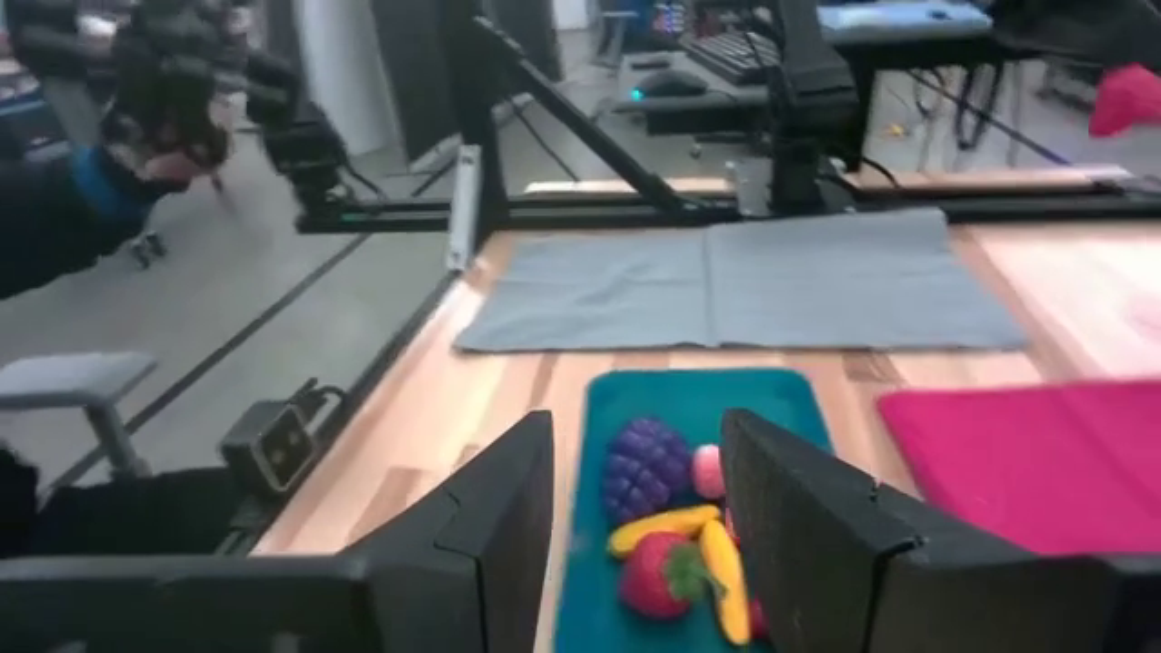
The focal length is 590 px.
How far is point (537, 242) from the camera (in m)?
0.686
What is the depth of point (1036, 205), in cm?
61.8
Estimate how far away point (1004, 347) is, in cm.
44.0
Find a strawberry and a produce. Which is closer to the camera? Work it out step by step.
Strawberry: pixel (663, 574), depth ≈ 26.9 cm
Produce: pixel (646, 459), depth ≈ 32.3 cm
Compare the depths: 26.9 < 32.3
Answer: strawberry
